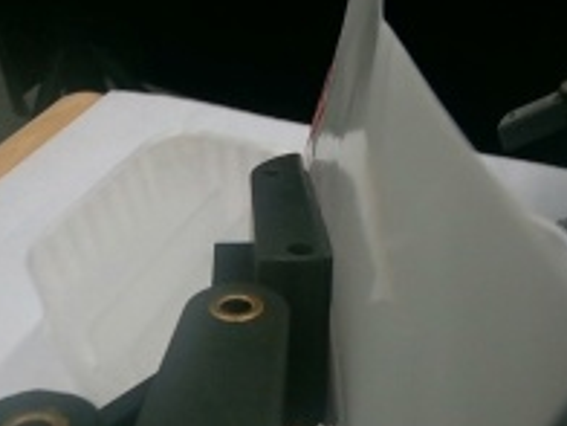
lens-to-surface at 261,128 distance: 546 mm
the surface at 195,163 distance from viewpoint: 381 mm
the surface at 117,215 depth (from camera): 352 mm
